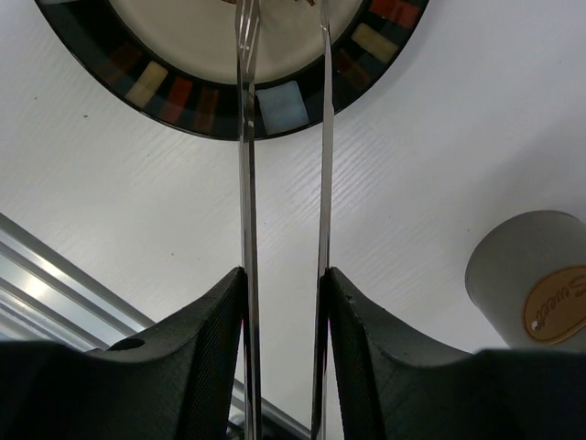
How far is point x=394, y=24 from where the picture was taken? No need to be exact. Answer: Around 201 millimeters.
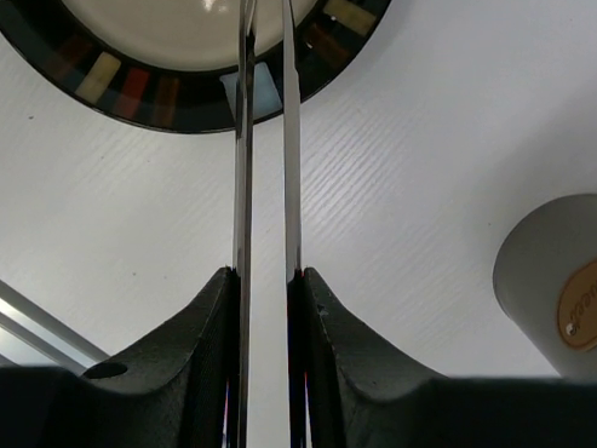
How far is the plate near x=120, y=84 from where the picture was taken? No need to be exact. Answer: Around 247 millimeters.
